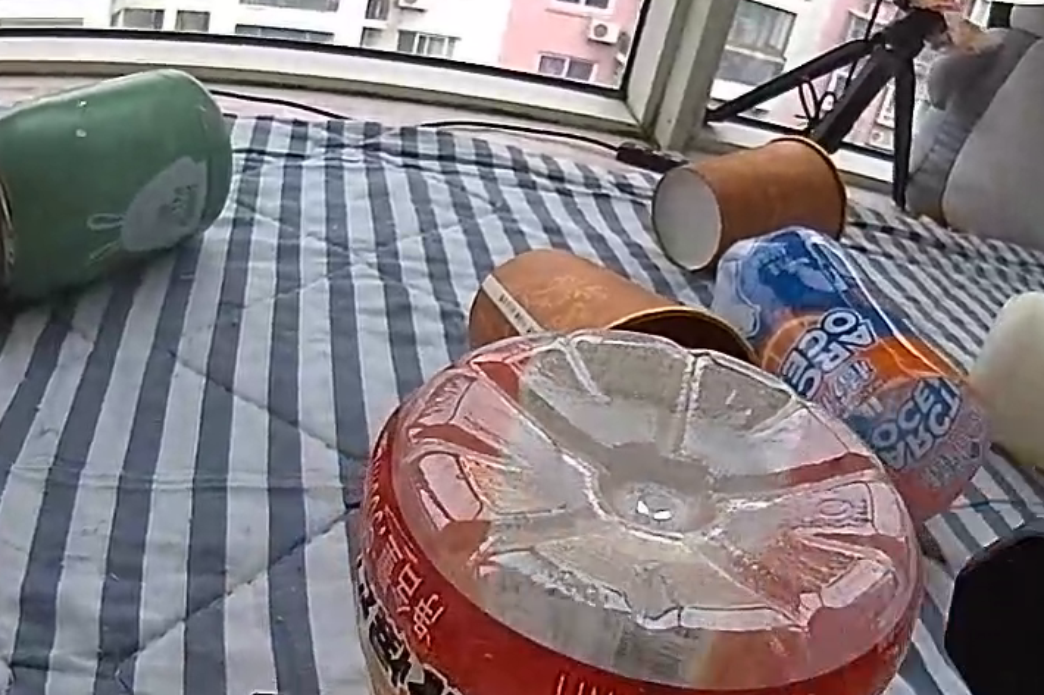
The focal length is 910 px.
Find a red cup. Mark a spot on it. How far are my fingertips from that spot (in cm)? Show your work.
Where the fingertips would meet: at (612, 691), depth: about 13.1 cm
Red cup: at (637, 632), depth: about 10.5 cm
Forward = object depth - fingertip depth = 10.5 - 13.1 = -2.6 cm
Right of the fingertips: about 0.3 cm
Down from the fingertips: about -1.4 cm
Total distance = sqrt(forward^2 + right^2 + down^2) = sqrt((-2.6)^2 + 0.3^2 + (-1.4)^2) = 3.0 cm
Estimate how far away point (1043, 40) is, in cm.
64.1
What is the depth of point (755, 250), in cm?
34.9
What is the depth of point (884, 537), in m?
0.129
